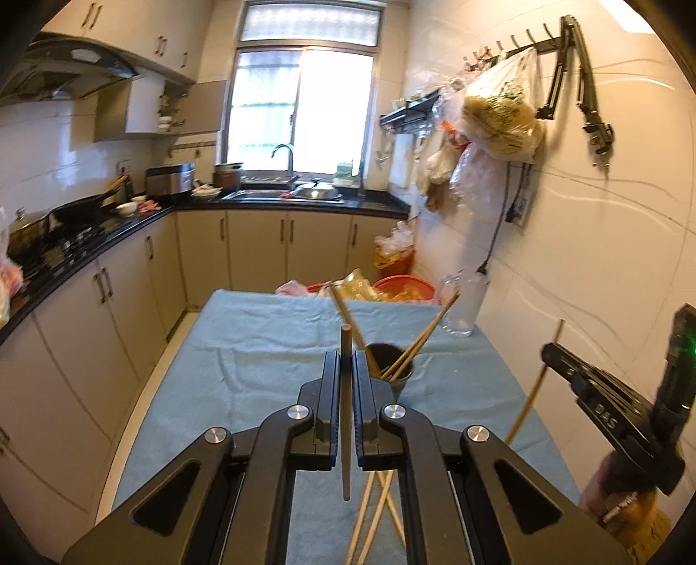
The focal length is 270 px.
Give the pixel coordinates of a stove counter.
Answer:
[87, 235]

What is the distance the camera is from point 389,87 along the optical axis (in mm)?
1604

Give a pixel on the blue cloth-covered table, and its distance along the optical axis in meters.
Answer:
(261, 348), 0.502 meters

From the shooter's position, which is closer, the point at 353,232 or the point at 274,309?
the point at 274,309

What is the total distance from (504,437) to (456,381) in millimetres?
158

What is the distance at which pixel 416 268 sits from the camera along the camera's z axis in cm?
142.0

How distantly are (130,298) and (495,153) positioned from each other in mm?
1538

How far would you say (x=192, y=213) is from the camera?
1.384m

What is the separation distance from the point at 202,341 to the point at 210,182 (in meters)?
1.778

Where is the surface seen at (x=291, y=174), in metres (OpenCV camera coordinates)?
(-0.424, -0.883, 1.894)

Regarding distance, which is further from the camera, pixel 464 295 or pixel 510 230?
pixel 510 230

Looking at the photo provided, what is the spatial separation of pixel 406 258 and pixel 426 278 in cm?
19.6

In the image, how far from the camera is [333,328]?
594 mm

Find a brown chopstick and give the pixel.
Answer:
[346,417]

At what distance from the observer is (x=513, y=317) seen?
0.664 metres

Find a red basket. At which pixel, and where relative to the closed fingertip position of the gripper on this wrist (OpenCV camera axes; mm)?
(403,287), offset (243, -43, 1002)

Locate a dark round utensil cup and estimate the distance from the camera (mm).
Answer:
[394,370], 381 mm

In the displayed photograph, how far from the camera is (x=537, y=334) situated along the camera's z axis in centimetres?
55.9

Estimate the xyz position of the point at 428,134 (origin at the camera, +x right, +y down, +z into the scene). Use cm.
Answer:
(41.2, -78.1, 114.1)

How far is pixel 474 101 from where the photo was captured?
485mm

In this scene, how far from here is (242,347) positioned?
49.4 centimetres

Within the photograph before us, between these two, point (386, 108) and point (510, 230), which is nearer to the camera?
point (510, 230)
